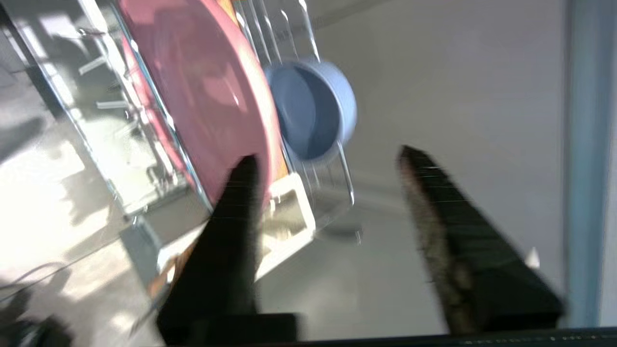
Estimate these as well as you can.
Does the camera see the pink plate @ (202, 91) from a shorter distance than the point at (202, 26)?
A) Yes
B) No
B) No
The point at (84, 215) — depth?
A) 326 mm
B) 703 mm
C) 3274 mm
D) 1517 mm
B) 703 mm
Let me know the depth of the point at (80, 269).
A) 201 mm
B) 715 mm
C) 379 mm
B) 715 mm
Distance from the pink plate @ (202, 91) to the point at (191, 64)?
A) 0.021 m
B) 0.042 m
A) 0.021 m
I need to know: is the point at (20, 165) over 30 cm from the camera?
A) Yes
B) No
A) Yes
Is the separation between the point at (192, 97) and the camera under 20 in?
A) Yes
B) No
A) Yes
